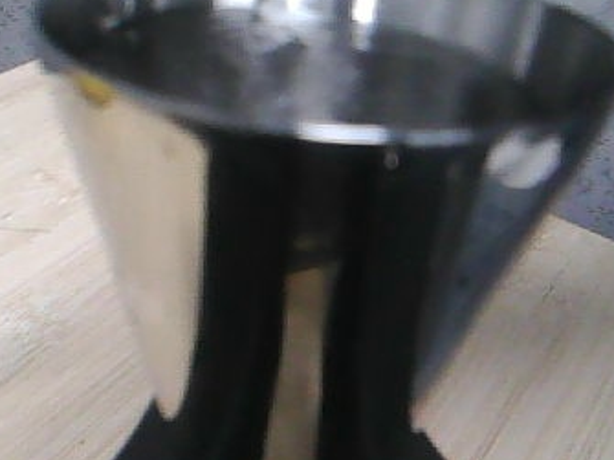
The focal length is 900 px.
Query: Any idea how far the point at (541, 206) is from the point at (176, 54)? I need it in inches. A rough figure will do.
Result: The estimated distance from the point at (176, 54) to the point at (541, 206) is 2 inches.
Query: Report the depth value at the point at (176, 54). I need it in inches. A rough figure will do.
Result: From the lens, the point at (176, 54) is about 4 inches away.
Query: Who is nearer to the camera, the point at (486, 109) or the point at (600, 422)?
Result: Comparing the point at (486, 109) with the point at (600, 422), the nearer to the camera is the point at (486, 109).
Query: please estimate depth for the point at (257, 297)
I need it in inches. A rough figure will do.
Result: The depth of the point at (257, 297) is 3 inches.
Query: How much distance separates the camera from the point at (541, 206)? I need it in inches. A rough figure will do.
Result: The point at (541, 206) appears at a camera distance of 5 inches.
